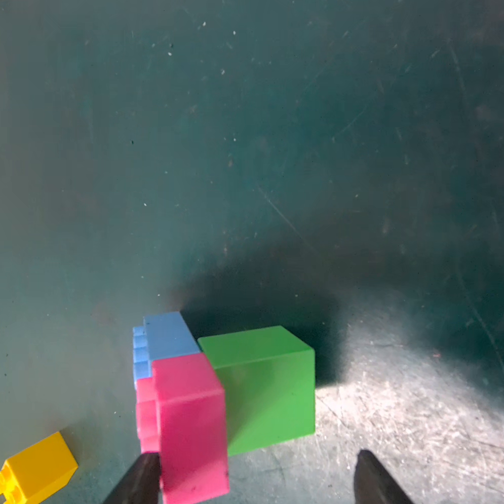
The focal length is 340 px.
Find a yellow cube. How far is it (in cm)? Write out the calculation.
Pixel: (38, 471)
Endpoints: (20, 452), (46, 498)
Size in the image = √((46 − 20)² + (498 − 452)²) = 53 px
Physical size ≈ 3.8 cm
Distance from the camera = focal length × physical size / size in the image = 340 × 3.8 / 53 = 24.4 cm
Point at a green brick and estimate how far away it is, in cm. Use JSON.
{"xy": [261, 362], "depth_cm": 12.1}
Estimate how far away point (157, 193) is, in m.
0.188
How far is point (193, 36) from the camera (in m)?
0.164
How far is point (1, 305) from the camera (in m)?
0.307
